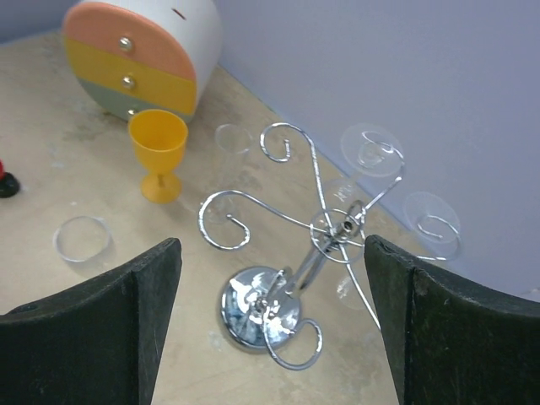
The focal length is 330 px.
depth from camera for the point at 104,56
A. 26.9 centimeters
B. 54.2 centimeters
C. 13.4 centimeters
B
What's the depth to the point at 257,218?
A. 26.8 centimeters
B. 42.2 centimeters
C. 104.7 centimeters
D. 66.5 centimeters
D
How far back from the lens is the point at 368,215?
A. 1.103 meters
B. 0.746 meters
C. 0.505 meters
B
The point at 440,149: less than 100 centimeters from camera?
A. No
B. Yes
B
